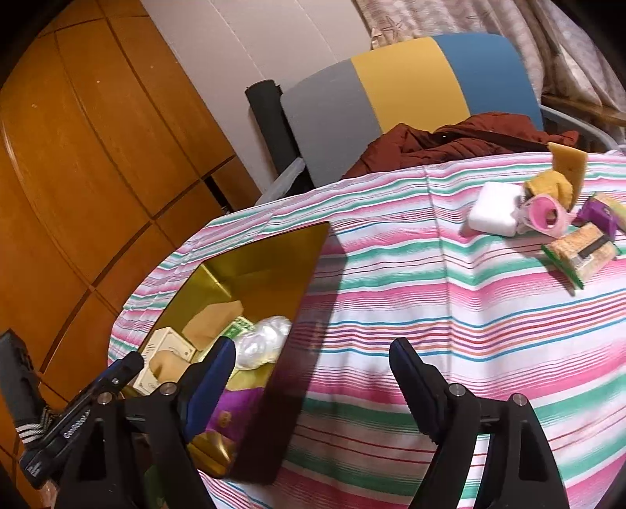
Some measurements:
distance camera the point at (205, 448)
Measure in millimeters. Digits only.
169
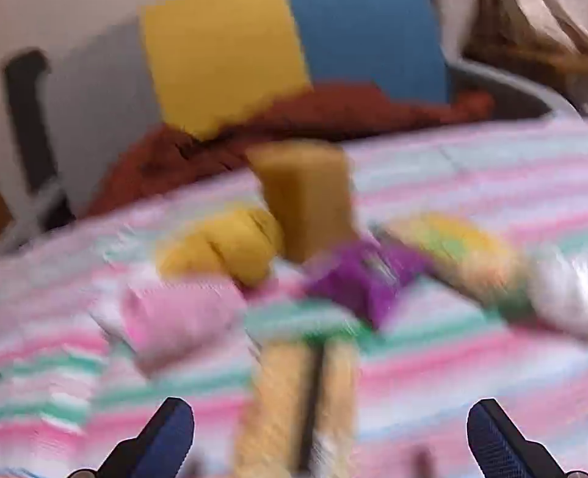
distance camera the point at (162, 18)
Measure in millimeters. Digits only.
837
